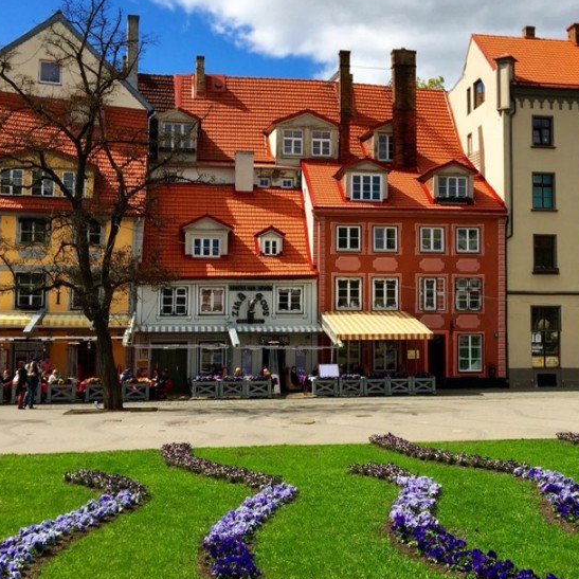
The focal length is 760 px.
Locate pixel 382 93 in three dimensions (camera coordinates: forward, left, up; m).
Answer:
(49.27, -6.06, 12.73)

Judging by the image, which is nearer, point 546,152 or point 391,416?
point 391,416

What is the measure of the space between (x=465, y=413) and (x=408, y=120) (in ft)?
76.2

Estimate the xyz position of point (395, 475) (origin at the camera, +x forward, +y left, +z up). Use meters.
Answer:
(15.62, -2.14, -3.76)

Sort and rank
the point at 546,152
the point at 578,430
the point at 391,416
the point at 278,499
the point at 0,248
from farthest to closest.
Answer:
the point at 546,152 > the point at 0,248 > the point at 391,416 > the point at 578,430 > the point at 278,499

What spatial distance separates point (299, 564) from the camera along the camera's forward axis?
1038cm

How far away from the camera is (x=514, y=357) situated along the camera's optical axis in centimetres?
4117

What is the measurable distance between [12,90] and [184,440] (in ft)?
91.7

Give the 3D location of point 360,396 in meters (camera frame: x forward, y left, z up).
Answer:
(35.73, -3.29, -4.95)

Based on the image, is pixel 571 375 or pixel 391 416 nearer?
pixel 391 416

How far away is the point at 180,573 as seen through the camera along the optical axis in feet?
32.7

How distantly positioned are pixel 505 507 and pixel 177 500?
577 cm

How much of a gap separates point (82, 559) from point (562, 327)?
3582cm

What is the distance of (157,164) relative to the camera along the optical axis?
30.7 m

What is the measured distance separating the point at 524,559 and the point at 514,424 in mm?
14038

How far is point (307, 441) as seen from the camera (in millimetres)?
20663

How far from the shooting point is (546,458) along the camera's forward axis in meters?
17.5

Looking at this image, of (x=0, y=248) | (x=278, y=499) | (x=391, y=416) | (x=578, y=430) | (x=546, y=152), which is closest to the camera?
(x=278, y=499)

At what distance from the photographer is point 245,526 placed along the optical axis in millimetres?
11649

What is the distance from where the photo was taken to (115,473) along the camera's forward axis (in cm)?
1600

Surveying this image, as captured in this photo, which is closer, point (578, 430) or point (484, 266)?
point (578, 430)

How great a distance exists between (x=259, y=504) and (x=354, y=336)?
23686 mm

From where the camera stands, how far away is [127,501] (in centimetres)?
1338
